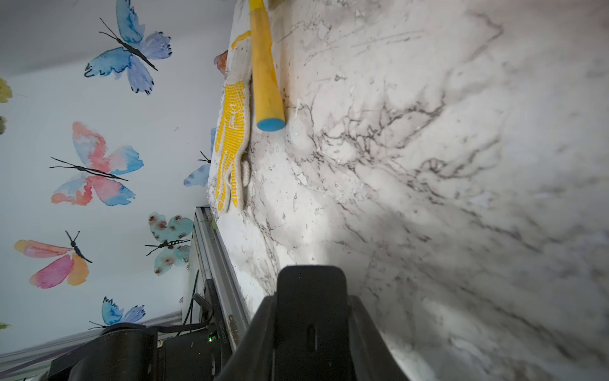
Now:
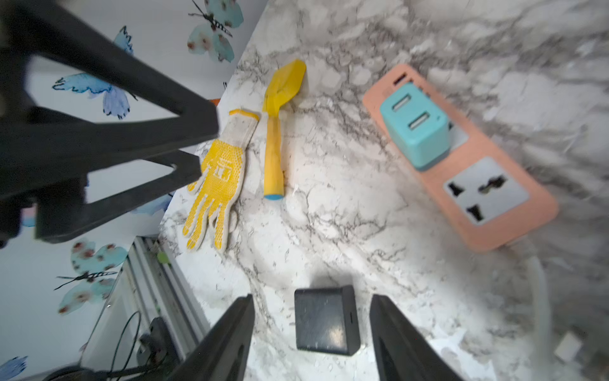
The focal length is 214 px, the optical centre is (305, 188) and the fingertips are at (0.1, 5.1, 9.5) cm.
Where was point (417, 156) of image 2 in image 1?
out of view
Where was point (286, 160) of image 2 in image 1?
[285, 71]
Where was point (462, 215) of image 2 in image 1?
out of view
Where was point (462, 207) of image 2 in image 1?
out of view
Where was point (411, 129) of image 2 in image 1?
out of view
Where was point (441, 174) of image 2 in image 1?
out of view
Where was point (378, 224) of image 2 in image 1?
[427, 107]
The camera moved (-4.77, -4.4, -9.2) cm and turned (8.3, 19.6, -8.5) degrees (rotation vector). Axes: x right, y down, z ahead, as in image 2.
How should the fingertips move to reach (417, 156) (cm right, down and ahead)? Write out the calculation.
Same point in image 1: out of view, so can't triangulate
Depth ≈ 14.2 cm
Right of the camera = (x - centre x) * depth / focal length = (417 - 305) * 14.2 / 214 = 7.4 cm
Down from the camera = (y - centre y) * depth / focal length = (156 - 188) * 14.2 / 214 = -2.1 cm
From the fingertips = (right, down, depth) - fingertips = (7.4, -2.1, 14.2) - (0.1, 5.1, 9.5) = (7.3, -7.2, 4.7) cm
Between the fingers? no
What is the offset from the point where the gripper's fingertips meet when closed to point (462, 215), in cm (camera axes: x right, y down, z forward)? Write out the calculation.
Same point in image 1: out of view, so can't triangulate
Depth ≈ 14.6 cm
Right of the camera = (x - centre x) * depth / focal length = (462 - 305) * 14.6 / 214 = 10.7 cm
Down from the camera = (y - centre y) * depth / focal length = (215 - 188) * 14.6 / 214 = 1.8 cm
From the fingertips = (right, down, depth) - fingertips = (10.7, 1.8, 14.6) - (0.1, 5.1, 9.5) = (10.6, -3.3, 5.1) cm
Between the fingers? no
